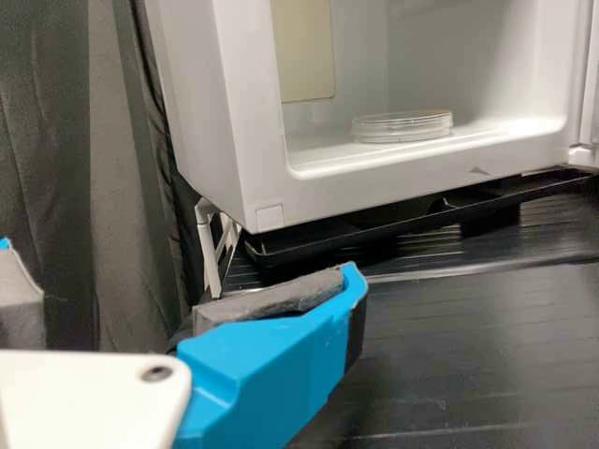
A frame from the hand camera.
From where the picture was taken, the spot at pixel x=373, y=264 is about 33 cm away.
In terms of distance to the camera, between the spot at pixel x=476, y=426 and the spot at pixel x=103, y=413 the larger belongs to the spot at pixel x=476, y=426.
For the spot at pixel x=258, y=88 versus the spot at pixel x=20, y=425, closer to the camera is the spot at pixel x=20, y=425.
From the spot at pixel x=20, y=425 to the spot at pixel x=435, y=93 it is 57 cm.
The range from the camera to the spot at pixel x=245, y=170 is 29 cm.
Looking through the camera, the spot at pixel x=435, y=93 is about 55 cm away.
